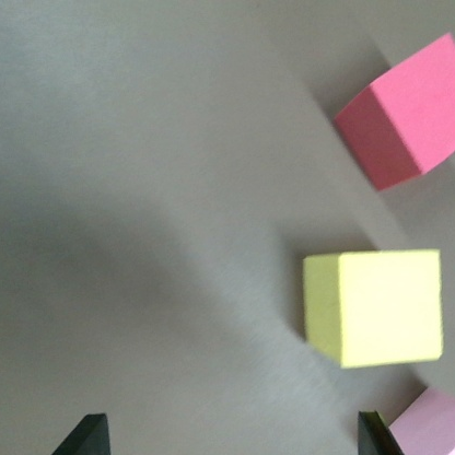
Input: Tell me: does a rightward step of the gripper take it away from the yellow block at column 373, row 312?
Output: No.
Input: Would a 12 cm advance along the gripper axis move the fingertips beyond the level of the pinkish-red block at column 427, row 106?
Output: Yes.
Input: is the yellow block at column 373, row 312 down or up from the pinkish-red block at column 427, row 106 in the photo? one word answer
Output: down
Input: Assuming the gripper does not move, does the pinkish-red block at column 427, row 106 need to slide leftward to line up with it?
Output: Yes.
